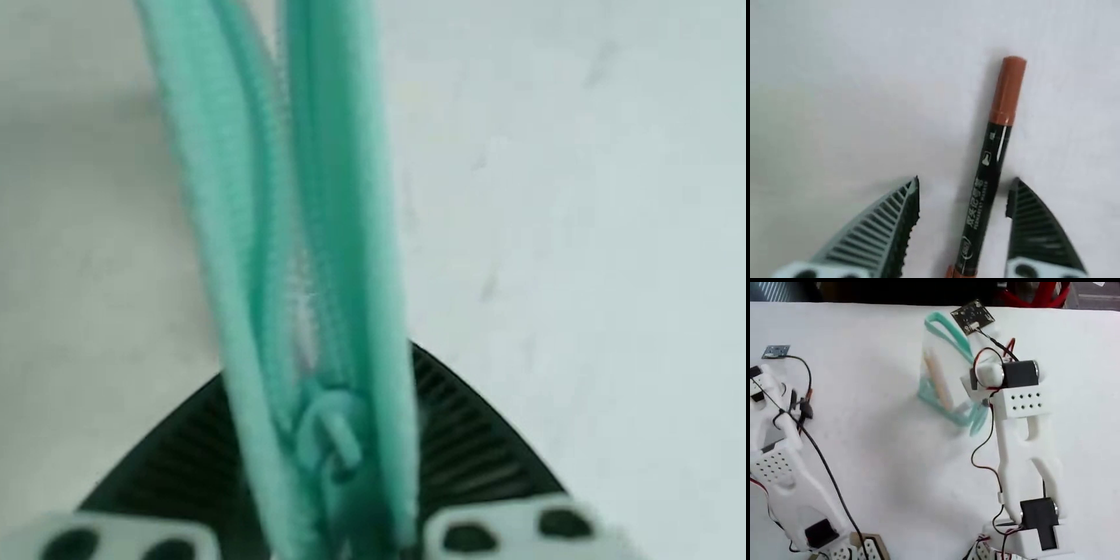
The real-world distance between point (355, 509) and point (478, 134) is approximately 0.184 metres.
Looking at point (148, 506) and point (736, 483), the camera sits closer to point (148, 506).
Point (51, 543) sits 0.073 metres from the camera.
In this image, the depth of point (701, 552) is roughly 0.276 metres.
